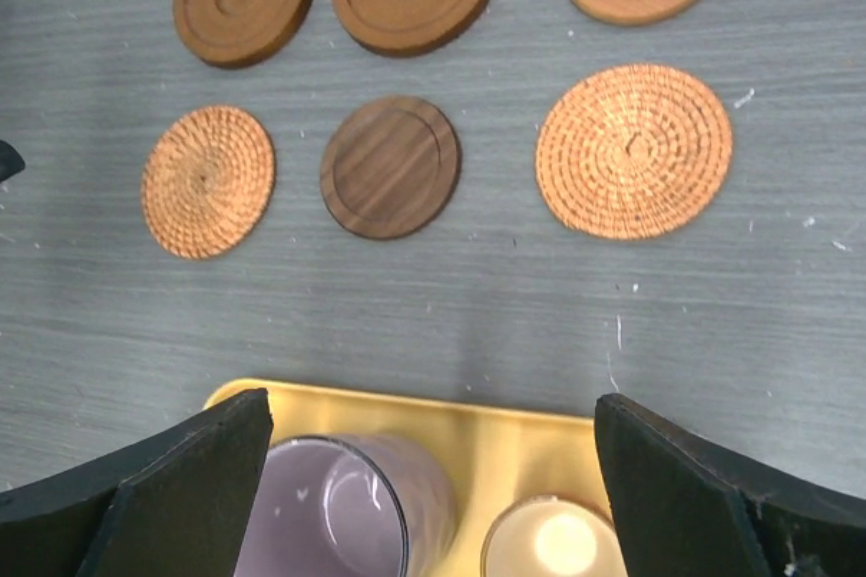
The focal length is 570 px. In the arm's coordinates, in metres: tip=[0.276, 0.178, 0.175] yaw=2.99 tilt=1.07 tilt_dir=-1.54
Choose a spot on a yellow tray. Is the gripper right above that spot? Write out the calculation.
Yellow tray: pixel (505, 455)
Where the gripper would land: (522, 418)
Gap right in the image ≈ -0.012 m
Gap up in the image ≈ -0.019 m
Image right, in the arm's axes = (cos(yaw), sin(yaw)) = (cos(2.99), sin(2.99)) = (-0.989, 0.151)
Image up, in the arm's axes = (-sin(yaw), cos(yaw)) = (-0.151, -0.989)
Move = gap right * image right + gap up * image up = -0.012 * (-0.989, 0.151) + (-0.019) * (-0.151, -0.989) = (0.015, 0.017) m
Target = tip + move = (0.276, 0.178) + (0.015, 0.017) = (0.291, 0.195) m
Distance to move = sqrt(0.015^2 + 0.017^2) = 0.023 m
Lined up (within 0.02 m)? 0.023 >= 0.02, so no
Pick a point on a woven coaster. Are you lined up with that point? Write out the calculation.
Woven coaster: pixel (635, 142)
Where the gripper would land: (522, 418)
Gap right in the image ≈ 0.063 m
Gap up in the image ≈ 0.143 m
Image right, in the arm's axes = (cos(yaw), sin(yaw)) = (cos(2.99), sin(2.99)) = (-0.989, 0.151)
Image up, in the arm's axes = (-sin(yaw), cos(yaw)) = (-0.151, -0.989)
Move = gap right * image right + gap up * image up = 0.063 * (-0.989, 0.151) + 0.143 * (-0.151, -0.989) = (-0.084, -0.132) m
Target = tip + move = (0.276, 0.178) + (-0.084, -0.132) = (0.192, 0.046) m
Distance to move = sqrt((-0.084)^2 + (-0.132)^2) = 0.156 m
Lined up (within 0.02 m)? 0.156 >= 0.02, so no
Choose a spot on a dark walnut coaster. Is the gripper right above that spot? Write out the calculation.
Dark walnut coaster: pixel (393, 157)
Where the gripper would land: (522, 418)
Gap right in the image ≈ -0.074 m
Gap up in the image ≈ 0.155 m
Image right, in the arm's axes = (cos(yaw), sin(yaw)) = (cos(2.99), sin(2.99)) = (-0.989, 0.151)
Image up, in the arm's axes = (-sin(yaw), cos(yaw)) = (-0.151, -0.989)
Move = gap right * image right + gap up * image up = -0.074 * (-0.989, 0.151) + 0.155 * (-0.151, -0.989) = (0.050, -0.164) m
Target = tip + move = (0.276, 0.178) + (0.050, -0.164) = (0.326, 0.014) m
Distance to move = sqrt(0.050^2 + (-0.164)^2) = 0.171 m
Lined up (within 0.02 m)? 0.171 >= 0.02, so no
